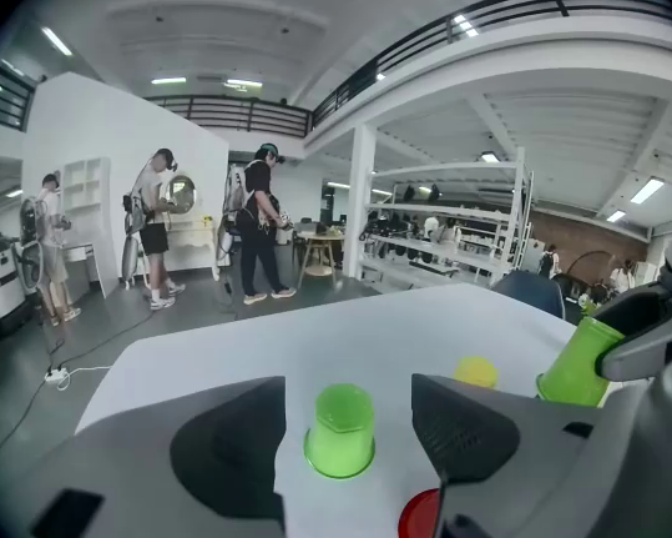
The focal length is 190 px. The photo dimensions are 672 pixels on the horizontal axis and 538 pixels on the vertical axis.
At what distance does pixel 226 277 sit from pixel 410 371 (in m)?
3.012

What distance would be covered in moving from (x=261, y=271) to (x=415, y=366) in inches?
123.53

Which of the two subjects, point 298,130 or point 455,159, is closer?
point 455,159

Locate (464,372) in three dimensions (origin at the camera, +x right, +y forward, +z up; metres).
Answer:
(0.146, 0.170, -0.118)

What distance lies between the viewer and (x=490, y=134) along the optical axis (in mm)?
2179

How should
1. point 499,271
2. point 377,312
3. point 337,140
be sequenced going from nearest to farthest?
point 377,312
point 499,271
point 337,140

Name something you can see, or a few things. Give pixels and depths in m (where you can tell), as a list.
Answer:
- red cup (419, 523)
- green cup (339, 430): 0.108 m

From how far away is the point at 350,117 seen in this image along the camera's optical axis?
2677 millimetres

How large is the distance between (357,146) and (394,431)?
322.1 centimetres

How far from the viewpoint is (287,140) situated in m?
4.233

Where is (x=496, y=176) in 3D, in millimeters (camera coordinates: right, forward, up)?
(1531, 1392, 935)

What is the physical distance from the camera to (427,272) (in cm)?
256.3

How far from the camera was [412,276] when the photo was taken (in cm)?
232.1

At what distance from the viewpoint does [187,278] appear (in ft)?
8.269

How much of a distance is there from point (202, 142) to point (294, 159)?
8.831 ft

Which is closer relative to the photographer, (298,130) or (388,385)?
(388,385)

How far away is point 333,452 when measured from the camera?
116mm

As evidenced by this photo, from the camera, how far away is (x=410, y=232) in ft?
8.289
